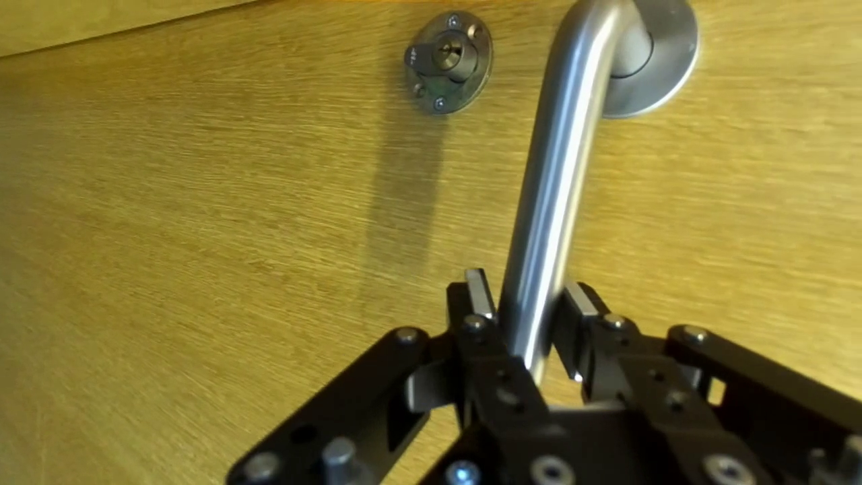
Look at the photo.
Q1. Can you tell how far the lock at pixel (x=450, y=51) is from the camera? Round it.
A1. 0.21 meters

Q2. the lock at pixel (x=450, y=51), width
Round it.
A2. 0.05 meters

